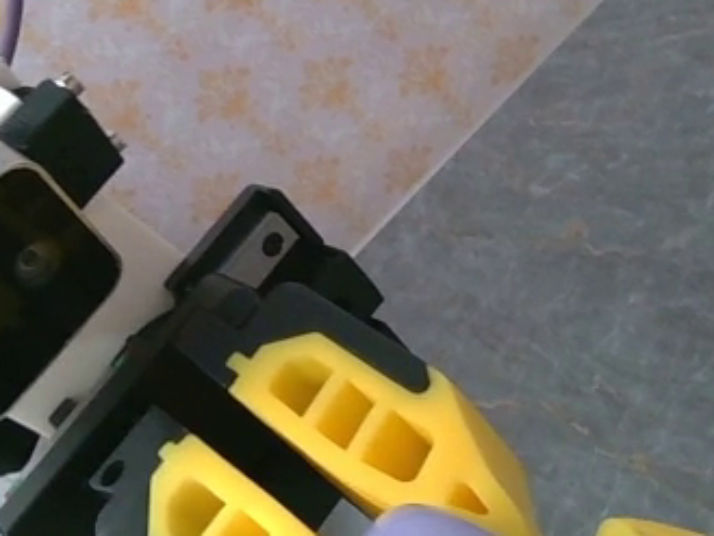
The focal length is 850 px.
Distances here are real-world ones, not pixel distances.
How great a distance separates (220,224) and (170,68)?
21.03 inches

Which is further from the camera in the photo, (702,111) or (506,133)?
(506,133)

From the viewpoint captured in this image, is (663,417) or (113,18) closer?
(663,417)

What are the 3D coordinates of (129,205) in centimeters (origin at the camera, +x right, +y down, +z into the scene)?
(-20.1, -5.5, 73.0)

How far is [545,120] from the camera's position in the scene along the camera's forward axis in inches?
26.65

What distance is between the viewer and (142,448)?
16.5 cm

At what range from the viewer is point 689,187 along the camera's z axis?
54.3 centimetres

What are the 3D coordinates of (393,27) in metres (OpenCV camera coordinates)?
(0.032, -0.214, 0.754)

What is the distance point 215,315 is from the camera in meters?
0.174

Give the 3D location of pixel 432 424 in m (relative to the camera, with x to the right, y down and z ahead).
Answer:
(0.013, 0.027, 0.148)

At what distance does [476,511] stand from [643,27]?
0.606 meters

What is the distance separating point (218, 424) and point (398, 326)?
474mm

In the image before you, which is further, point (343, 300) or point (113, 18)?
point (113, 18)

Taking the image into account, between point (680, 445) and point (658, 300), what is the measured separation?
94mm

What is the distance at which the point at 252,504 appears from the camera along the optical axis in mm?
149

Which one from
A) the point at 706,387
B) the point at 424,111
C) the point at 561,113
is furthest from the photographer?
the point at 424,111

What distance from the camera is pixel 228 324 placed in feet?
0.562

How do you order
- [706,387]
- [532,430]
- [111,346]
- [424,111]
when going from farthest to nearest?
1. [424,111]
2. [532,430]
3. [706,387]
4. [111,346]

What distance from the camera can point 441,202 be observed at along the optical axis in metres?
0.703

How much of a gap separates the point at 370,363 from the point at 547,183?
50.1 cm

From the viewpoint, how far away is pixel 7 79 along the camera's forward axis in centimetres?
16.3

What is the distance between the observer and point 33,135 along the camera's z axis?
148mm

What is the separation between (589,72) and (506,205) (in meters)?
0.130
